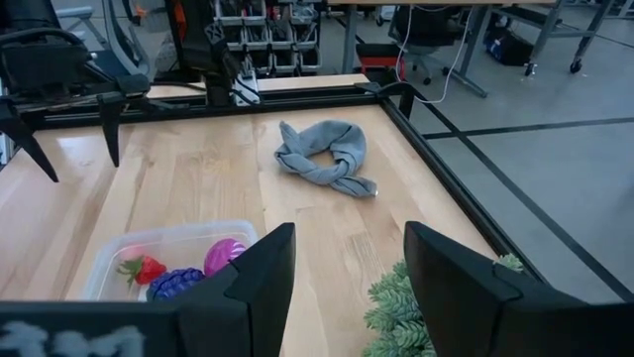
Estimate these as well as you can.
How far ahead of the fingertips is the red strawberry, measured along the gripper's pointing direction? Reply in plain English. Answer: The approach depth from the fingertips to the red strawberry is about 20.9 cm.
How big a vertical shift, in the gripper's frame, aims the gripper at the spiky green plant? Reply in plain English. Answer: Viewed through the wrist-mounted camera, the spiky green plant is displaced vertically from the gripper's boresight by 13.0 cm down.
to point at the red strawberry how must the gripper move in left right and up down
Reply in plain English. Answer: The sideways and vertical offset from the gripper's axis to the red strawberry is 21.1 cm left and 16.6 cm down.
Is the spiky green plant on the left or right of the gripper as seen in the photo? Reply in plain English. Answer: The side of the gripper that the spiky green plant is on is the right.
